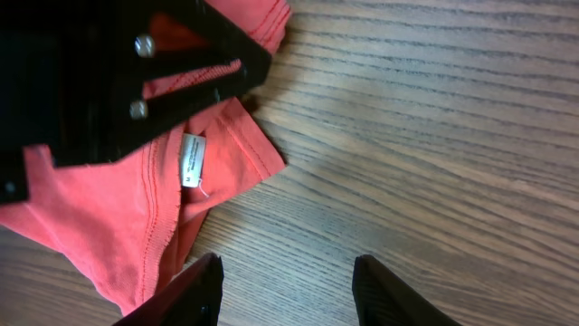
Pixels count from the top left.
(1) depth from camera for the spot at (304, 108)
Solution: around 0.191 m
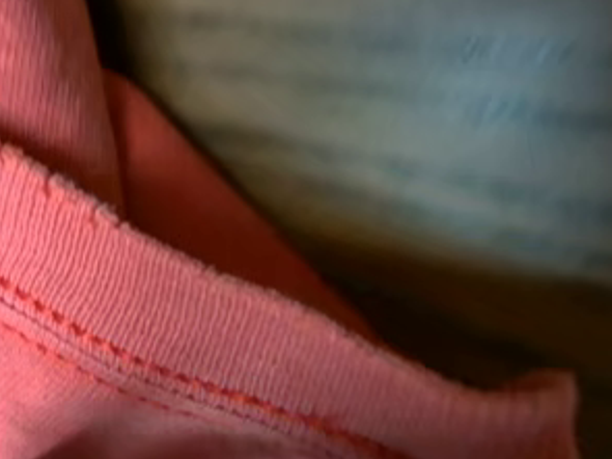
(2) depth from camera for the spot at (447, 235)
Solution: around 0.087 m
